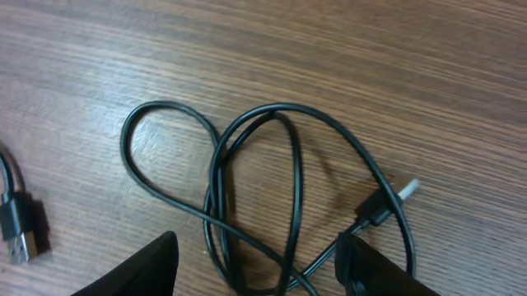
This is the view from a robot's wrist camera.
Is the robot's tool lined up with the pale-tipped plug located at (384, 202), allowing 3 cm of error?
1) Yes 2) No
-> 2)
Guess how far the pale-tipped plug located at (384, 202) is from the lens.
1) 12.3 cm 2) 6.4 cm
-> 1)
